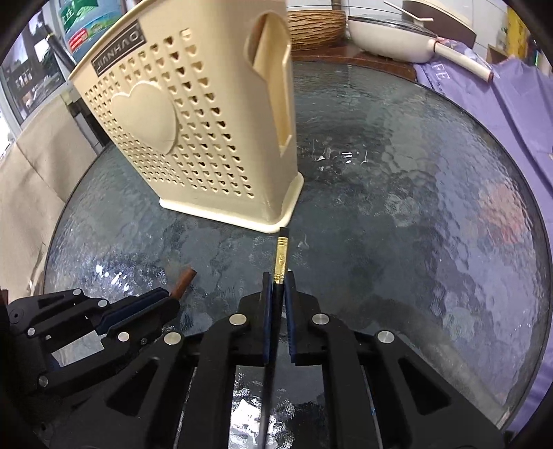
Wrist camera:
Need to know the nearer one: the surface at (105, 294) or the surface at (266, 293).

The surface at (266, 293).

What's the depth of the surface at (210, 116) in this frame, in m?

About 0.08 m.

what is distance between the surface at (266, 293) and the surface at (415, 325)
In m, please.

About 0.10 m.

Guess how far the surface at (403, 67) is from the lens. In m, please.

About 0.37 m.

What's the distance to the surface at (415, 325) from the camera position, in m?

About 0.10 m.

What's the z-distance of the surface at (319, 228) from the camera, in m?

About 0.15 m.

